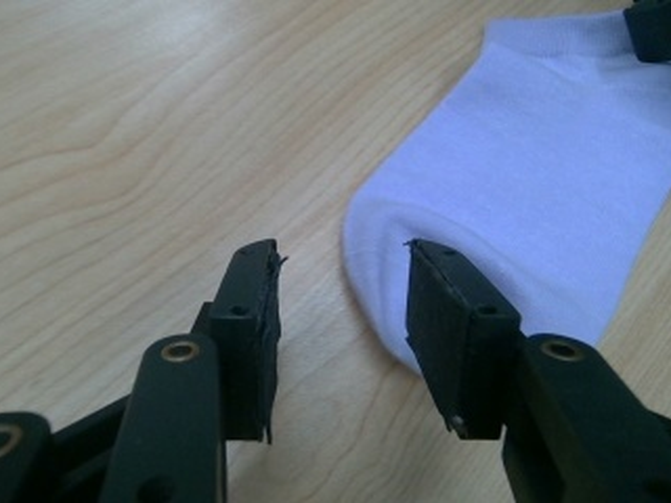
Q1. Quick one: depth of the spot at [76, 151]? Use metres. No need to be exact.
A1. The depth is 0.15 m.

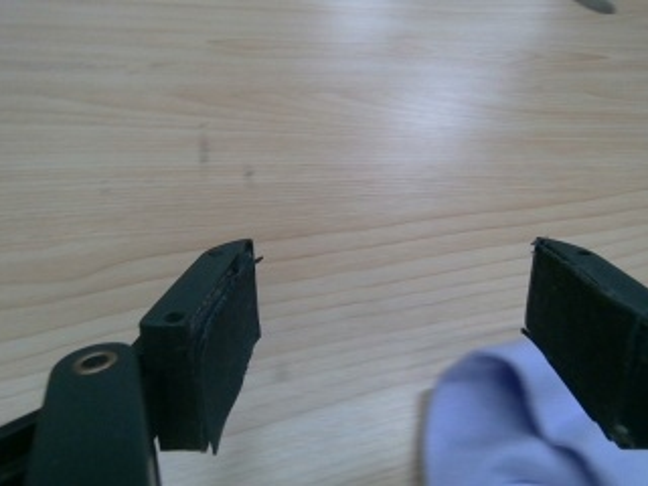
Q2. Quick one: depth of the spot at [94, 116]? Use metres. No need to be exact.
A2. The depth is 0.23 m.

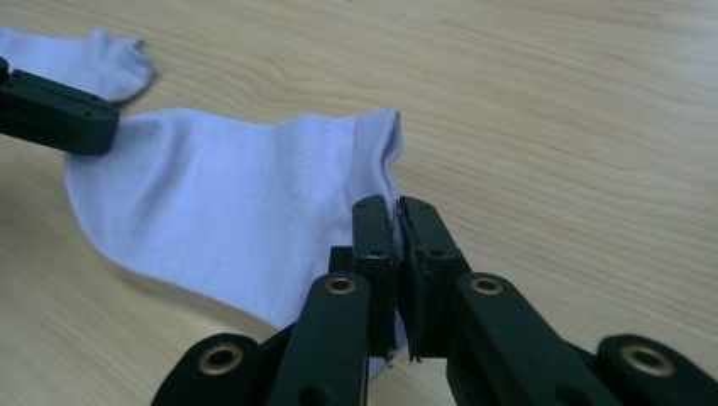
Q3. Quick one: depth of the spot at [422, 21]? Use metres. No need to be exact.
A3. The depth is 0.28 m.

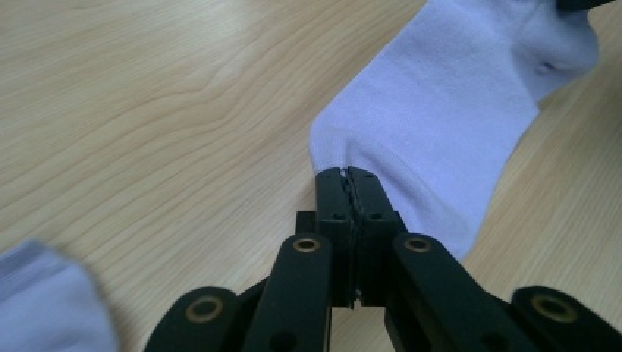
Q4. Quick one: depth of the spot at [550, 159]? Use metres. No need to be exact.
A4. The depth is 0.19 m.

